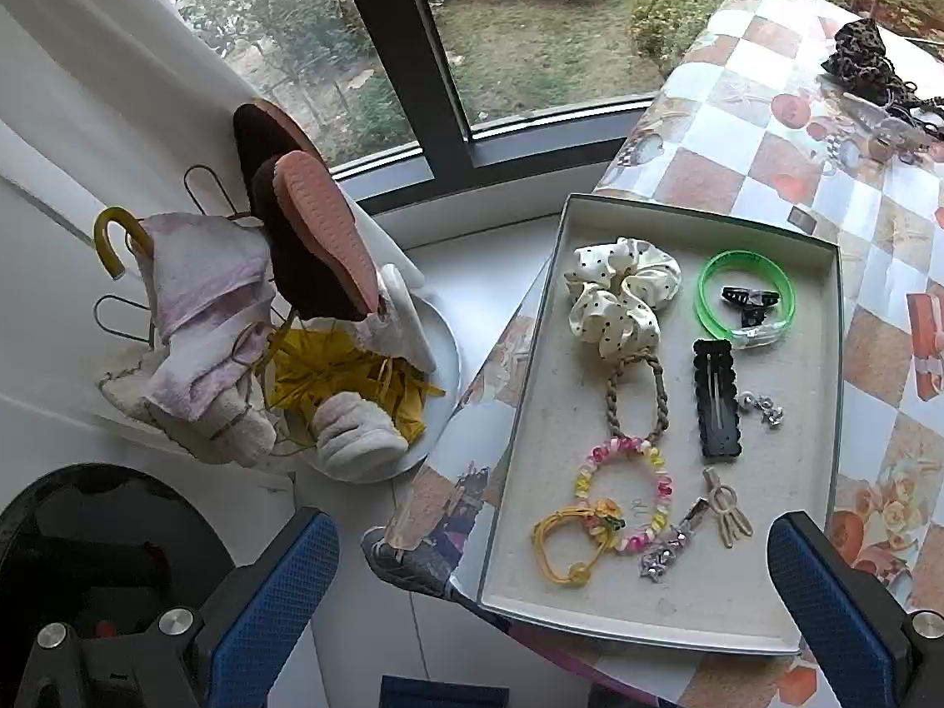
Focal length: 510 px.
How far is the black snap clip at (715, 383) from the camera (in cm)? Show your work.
Real size ≈ 8.3 cm
Edges: (711, 340), (723, 462)
Size in pixels = sqrt((723 - 711)^2 + (462 - 340)^2) = 123 px
Distance = focal length * real size / size in pixels = 510 * 8.3 / 123 = 34.4 cm
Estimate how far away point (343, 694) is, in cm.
78.1
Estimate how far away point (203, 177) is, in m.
0.53
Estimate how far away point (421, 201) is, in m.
0.93
